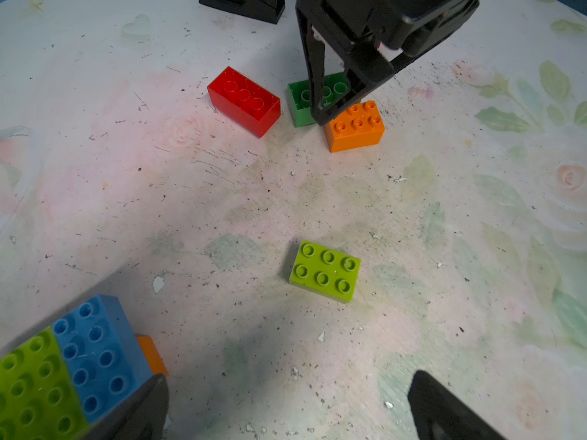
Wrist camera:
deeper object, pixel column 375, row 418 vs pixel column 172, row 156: Pixel column 172, row 156.
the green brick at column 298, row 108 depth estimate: 230 mm.
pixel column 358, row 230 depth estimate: 211 mm.
